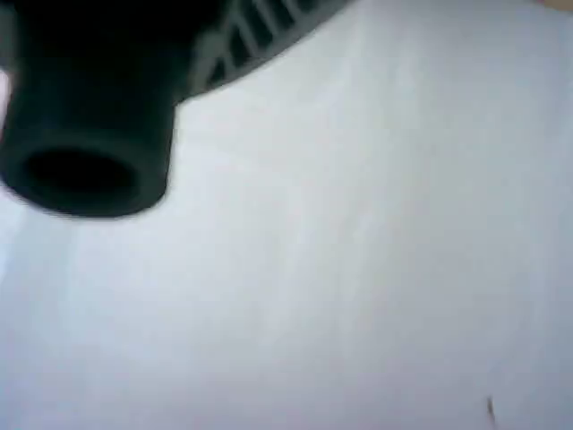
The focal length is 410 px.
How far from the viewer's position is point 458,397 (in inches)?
10.24

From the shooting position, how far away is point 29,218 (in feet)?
0.80

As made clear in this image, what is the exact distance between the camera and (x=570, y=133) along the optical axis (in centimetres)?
23.4

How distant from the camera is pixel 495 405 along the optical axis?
0.26 m

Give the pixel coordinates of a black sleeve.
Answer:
(90, 134)

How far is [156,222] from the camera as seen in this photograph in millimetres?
243

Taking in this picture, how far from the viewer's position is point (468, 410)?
26.1 centimetres
